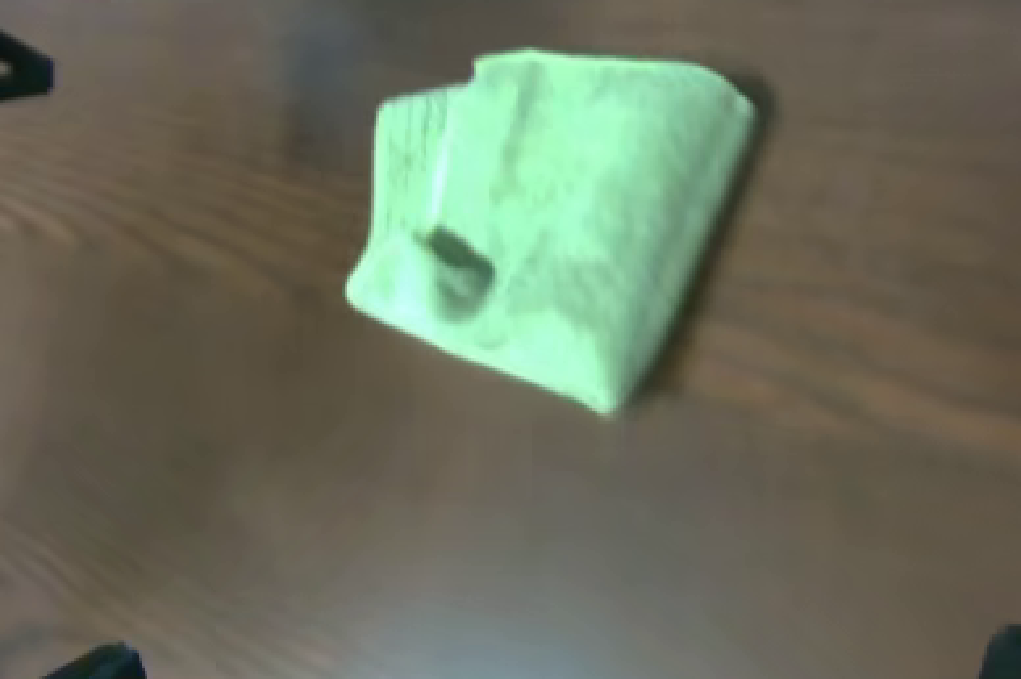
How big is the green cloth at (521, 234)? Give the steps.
True span ≈ 13.8 cm
Endpoints: (473, 359), (589, 60)
Span in the image = √((589 - 473)² + (359 - 60)²) = 321 px
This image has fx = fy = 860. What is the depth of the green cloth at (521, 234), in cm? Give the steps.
Depth = focal length · true span / span in the image = 860 · 13.8 / 321 = 37.0 cm
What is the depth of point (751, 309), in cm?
34.7
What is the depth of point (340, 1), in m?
0.49
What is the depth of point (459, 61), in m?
0.44
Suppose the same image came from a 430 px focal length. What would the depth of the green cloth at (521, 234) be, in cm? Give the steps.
Depth = focal length · true span / span in the image = 430 · 13.8 / 321 = 18.5 cm
